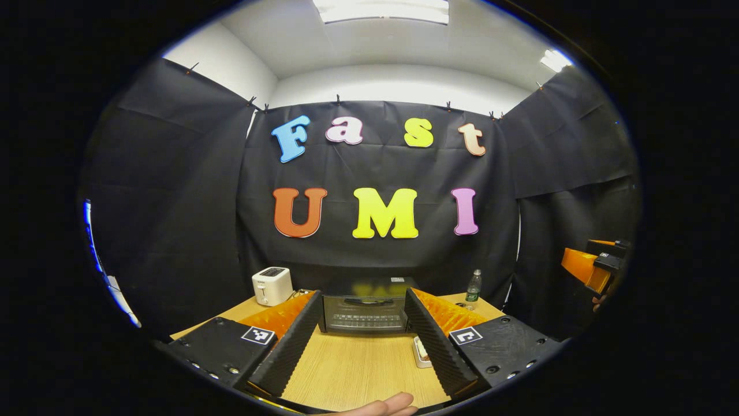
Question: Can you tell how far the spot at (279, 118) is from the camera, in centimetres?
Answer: Somewhere near 97.7 cm.

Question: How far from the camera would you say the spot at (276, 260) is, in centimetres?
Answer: It's 87.2 cm away.

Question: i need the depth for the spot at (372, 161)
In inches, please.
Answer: Maybe 37.4 in.

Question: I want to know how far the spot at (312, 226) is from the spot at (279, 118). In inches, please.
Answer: My estimate is 33.3 in.

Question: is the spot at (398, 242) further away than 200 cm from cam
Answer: no

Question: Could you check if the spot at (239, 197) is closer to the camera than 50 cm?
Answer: no

